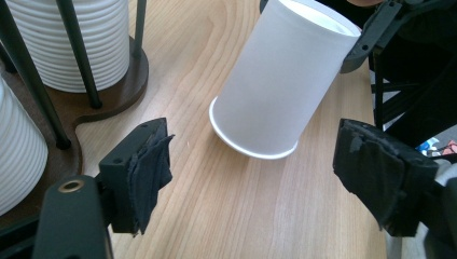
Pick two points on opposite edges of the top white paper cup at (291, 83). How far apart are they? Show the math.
Physical size ≈ 6.0 cm
Endpoints: (240, 54), (320, 100)
Size in the image = √((320 − 240)² + (100 − 54)²) = 92 px
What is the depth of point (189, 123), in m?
0.214
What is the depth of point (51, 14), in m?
0.125
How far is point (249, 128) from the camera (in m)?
0.165
